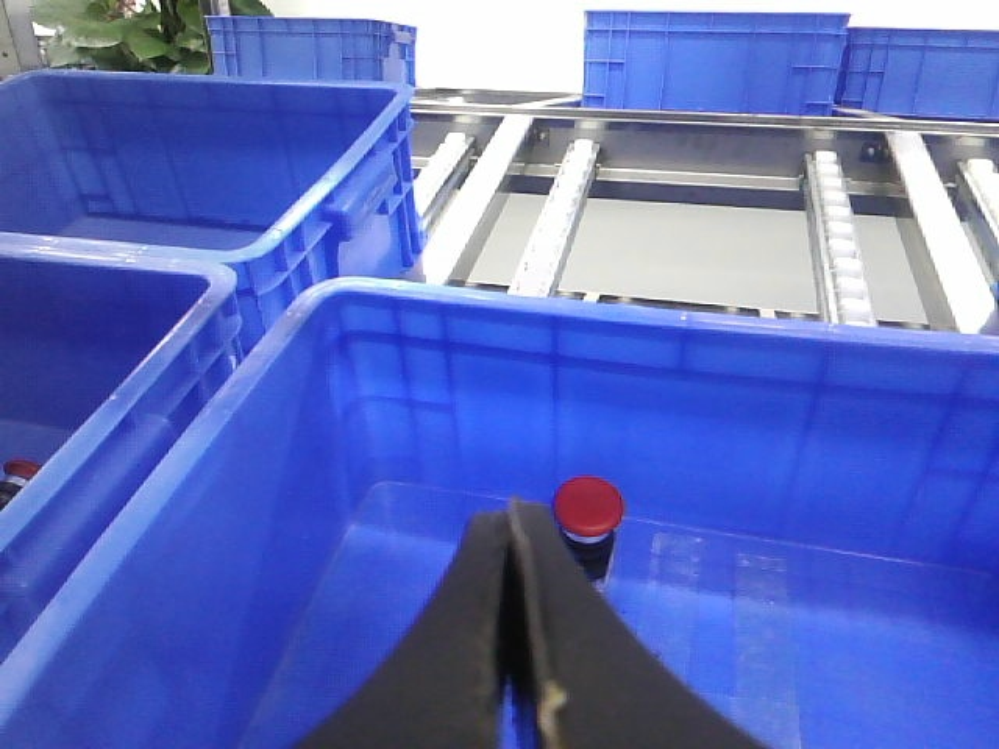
- how far in front of the tool tip is the red button near <587, 500>, along the approach
- Approx. 27.1 cm
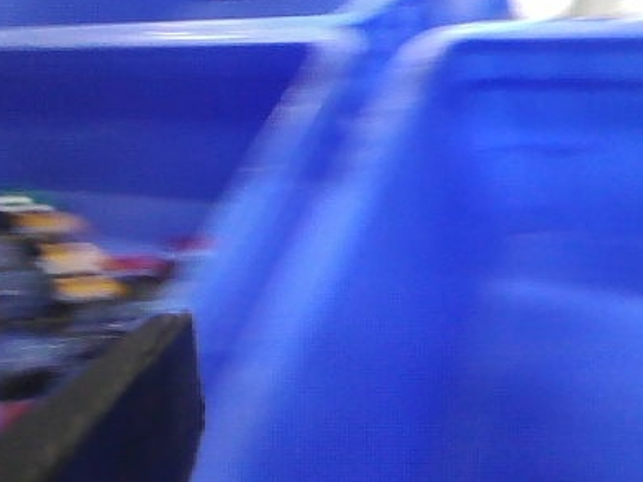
- how far in front of the tool tip is the blue crate near <438, 391>, along the approach
- Approx. 25.3 cm
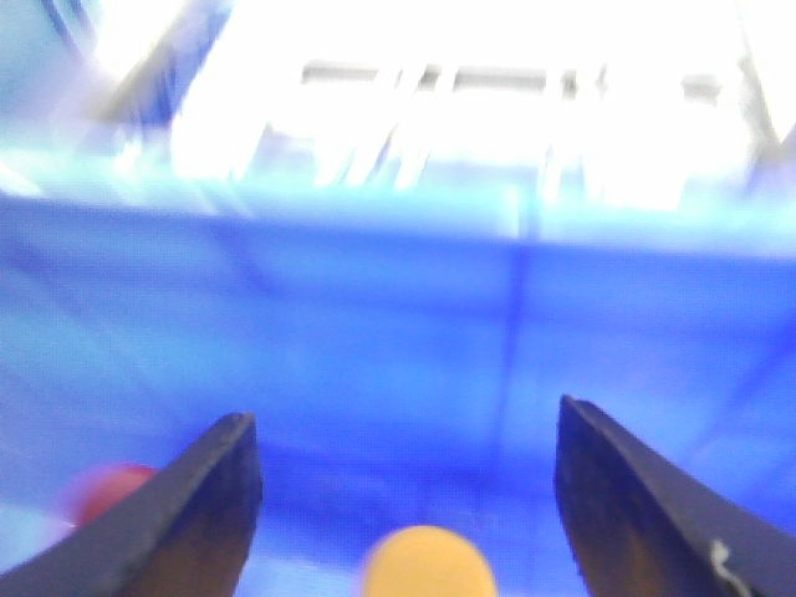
- how far in front of the tool tip is the yellow button near <421, 560>, along the approach
- Approx. 4.7 cm
